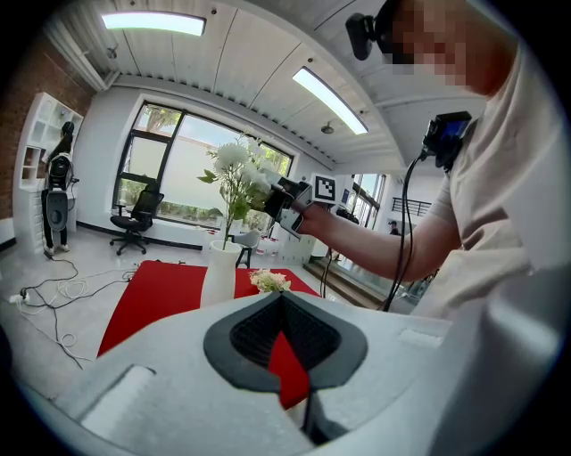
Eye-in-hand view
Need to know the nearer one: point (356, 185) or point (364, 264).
point (364, 264)
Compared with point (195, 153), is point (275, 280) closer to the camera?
yes
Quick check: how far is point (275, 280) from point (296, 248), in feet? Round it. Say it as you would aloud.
nine feet
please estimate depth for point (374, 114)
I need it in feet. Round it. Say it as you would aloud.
four feet
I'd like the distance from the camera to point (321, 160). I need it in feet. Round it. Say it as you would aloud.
eleven feet
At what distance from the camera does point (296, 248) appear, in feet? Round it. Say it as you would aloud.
ten feet
